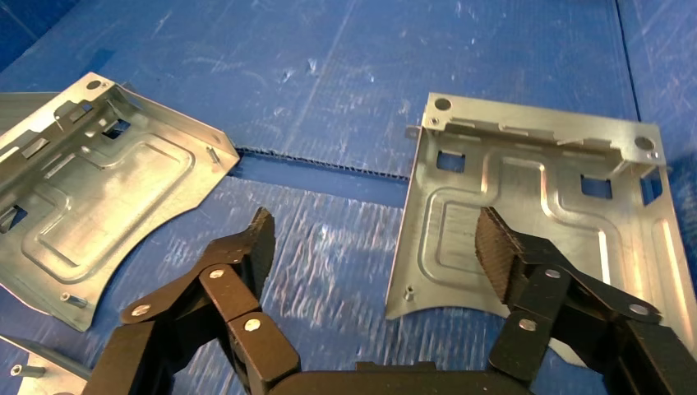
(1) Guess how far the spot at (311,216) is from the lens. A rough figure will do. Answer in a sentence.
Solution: Along the camera's viewing axis, the spot at (311,216) is 18 cm out.
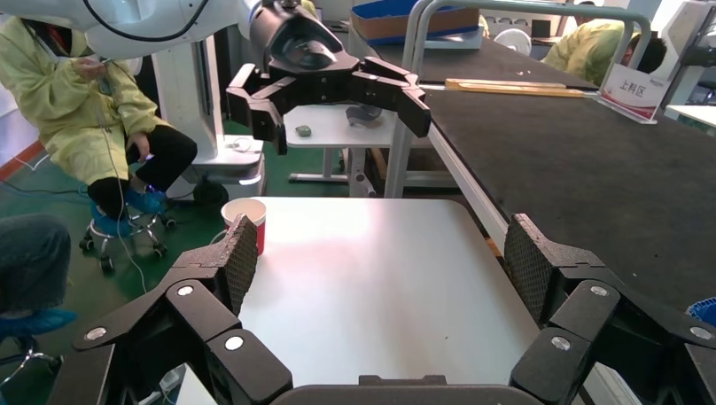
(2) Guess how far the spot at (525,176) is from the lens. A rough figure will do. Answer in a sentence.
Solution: Along the camera's viewing axis, the spot at (525,176) is 61 cm out.
